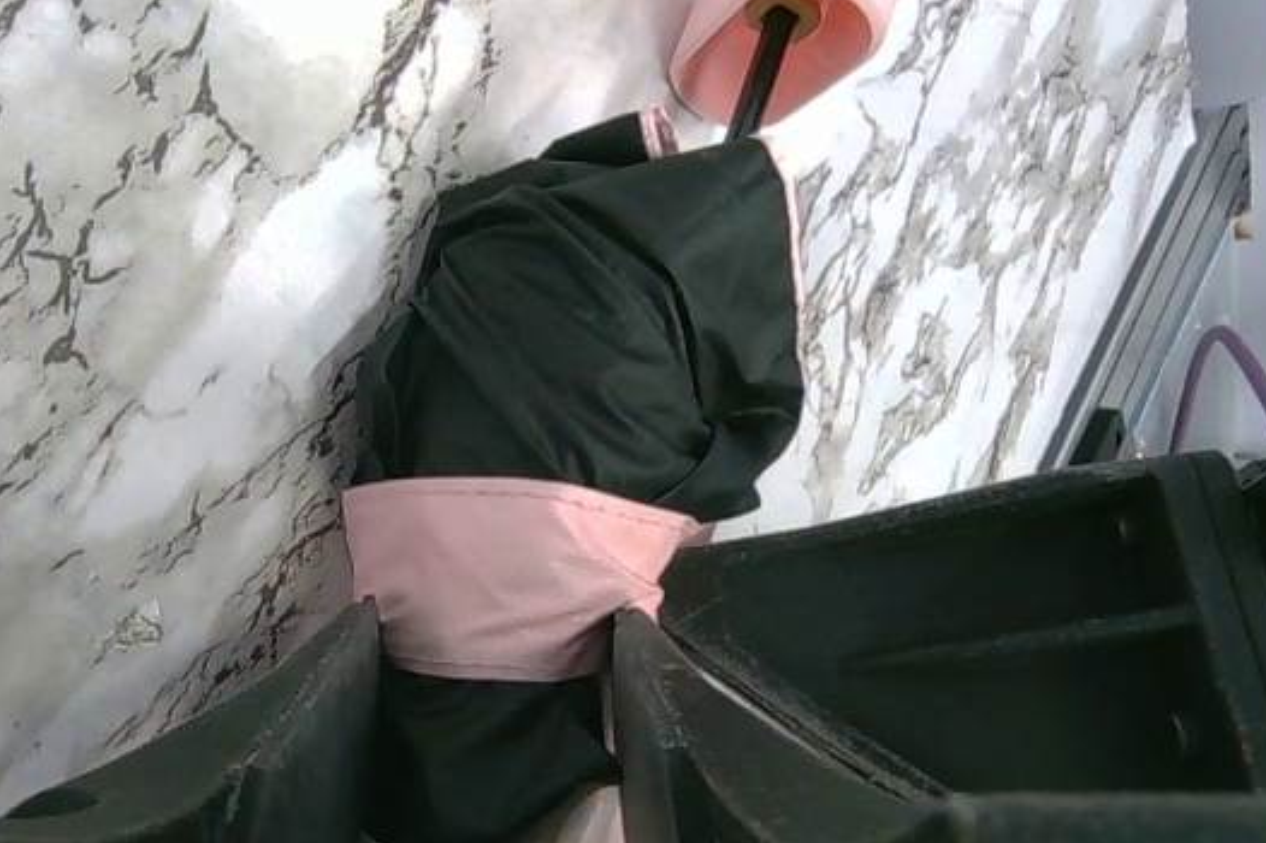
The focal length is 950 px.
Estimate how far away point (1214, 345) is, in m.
0.567
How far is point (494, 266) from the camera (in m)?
0.147
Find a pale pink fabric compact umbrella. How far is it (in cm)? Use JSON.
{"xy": [581, 396], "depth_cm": 14.2}
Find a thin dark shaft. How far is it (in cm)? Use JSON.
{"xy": [778, 22], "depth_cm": 18.6}
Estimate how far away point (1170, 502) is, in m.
0.132
